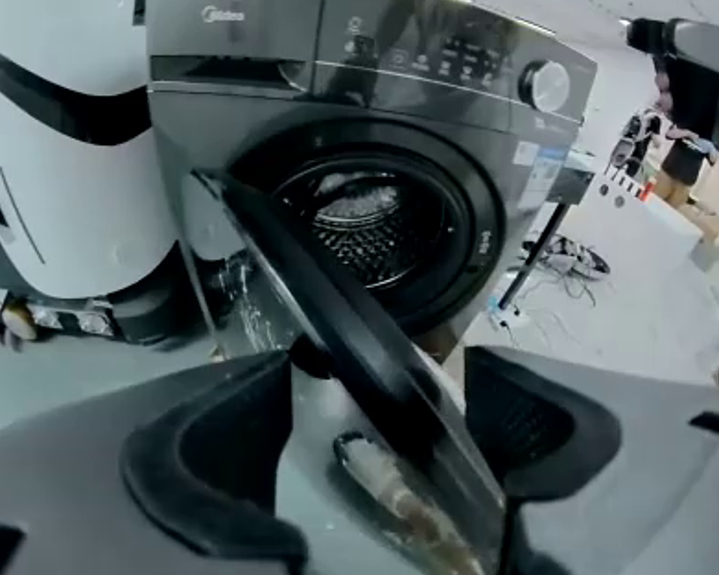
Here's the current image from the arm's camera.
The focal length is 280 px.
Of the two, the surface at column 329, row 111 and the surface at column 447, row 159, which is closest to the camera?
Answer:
the surface at column 329, row 111
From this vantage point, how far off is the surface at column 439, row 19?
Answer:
19.9 centimetres
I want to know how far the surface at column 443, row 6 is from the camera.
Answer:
18.9 centimetres
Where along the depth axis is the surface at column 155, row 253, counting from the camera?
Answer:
64.6 centimetres
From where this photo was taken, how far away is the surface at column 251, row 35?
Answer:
20.4 centimetres
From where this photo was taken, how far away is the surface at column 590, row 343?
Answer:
138.0 centimetres
